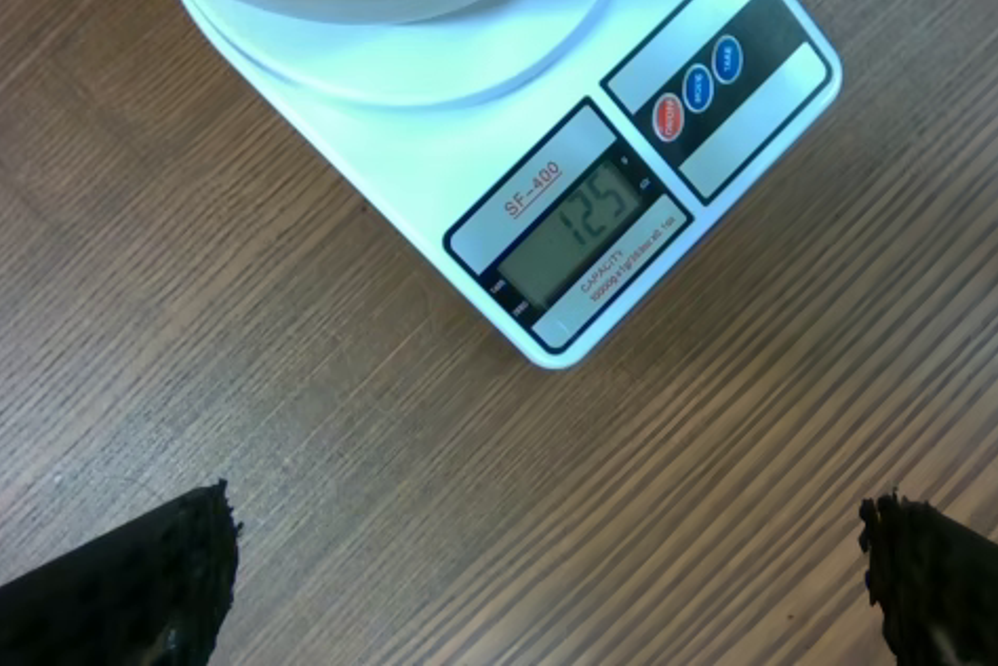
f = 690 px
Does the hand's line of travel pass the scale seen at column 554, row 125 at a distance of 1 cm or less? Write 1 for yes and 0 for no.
0
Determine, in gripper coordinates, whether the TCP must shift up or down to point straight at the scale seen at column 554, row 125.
up
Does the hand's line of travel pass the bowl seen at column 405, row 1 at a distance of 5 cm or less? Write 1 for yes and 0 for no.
0
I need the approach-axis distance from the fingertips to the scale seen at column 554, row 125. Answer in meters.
around 0.151 m
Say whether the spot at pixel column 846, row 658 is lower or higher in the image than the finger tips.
lower
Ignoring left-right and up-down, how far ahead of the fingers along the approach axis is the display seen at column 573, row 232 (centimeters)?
around 14.1 cm
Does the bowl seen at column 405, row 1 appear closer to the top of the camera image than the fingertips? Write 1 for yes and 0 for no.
1
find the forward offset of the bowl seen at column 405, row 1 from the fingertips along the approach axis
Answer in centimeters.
around 8.5 cm
